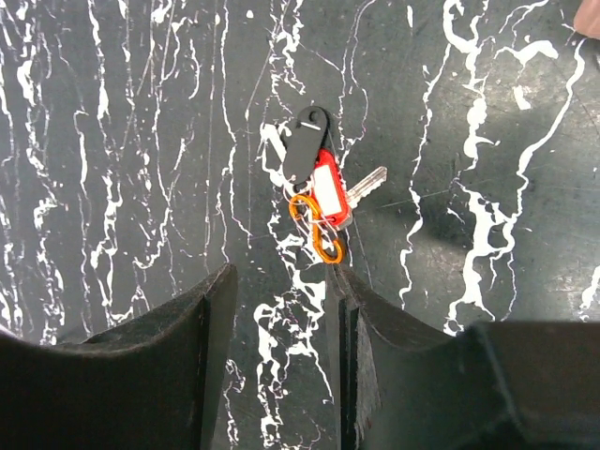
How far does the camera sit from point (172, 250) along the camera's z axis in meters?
0.319

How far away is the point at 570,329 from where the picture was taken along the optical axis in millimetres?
38

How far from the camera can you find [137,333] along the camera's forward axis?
80mm

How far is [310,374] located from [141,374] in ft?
0.754

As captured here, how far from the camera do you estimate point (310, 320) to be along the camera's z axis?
26.3cm

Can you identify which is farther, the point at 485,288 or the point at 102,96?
the point at 102,96

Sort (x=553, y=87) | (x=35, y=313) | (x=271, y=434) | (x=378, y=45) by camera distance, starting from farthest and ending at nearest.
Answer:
(x=35, y=313) > (x=271, y=434) > (x=378, y=45) > (x=553, y=87)

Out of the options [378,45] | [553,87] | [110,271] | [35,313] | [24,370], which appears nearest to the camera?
[24,370]

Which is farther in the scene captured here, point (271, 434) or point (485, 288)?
point (271, 434)

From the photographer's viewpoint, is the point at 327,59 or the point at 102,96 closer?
the point at 327,59

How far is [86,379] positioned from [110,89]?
0.328 m

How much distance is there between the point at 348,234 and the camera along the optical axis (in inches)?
9.17

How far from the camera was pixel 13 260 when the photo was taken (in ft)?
1.587

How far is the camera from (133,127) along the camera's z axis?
0.309m

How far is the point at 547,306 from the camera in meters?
0.186

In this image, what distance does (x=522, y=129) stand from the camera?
0.175m

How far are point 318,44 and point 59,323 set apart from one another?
45.9 centimetres

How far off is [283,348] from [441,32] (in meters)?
0.229

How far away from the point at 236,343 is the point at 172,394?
0.239 meters

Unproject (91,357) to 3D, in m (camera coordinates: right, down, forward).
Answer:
(-0.028, 0.017, 0.049)

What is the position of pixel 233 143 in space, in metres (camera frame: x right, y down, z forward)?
(-0.047, -0.060, 0.261)

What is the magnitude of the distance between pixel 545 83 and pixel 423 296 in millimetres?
124

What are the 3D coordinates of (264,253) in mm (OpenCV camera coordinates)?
(-26, 18, 269)
